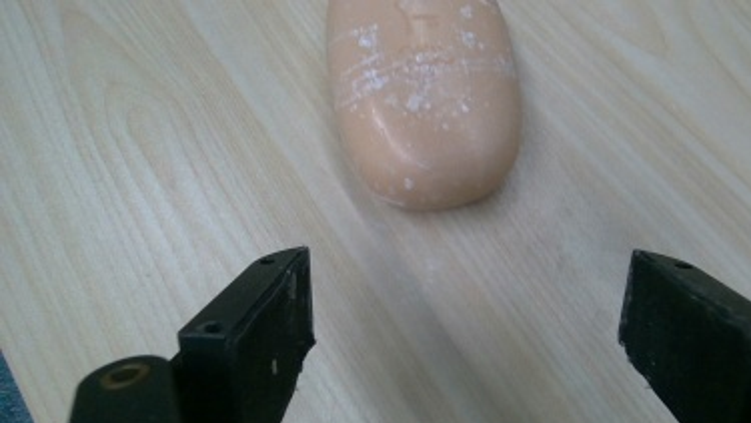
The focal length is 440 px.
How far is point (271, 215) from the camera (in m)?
0.146
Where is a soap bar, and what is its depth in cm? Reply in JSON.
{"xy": [419, 53], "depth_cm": 12.7}
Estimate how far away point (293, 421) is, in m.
0.132
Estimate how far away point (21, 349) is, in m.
0.139
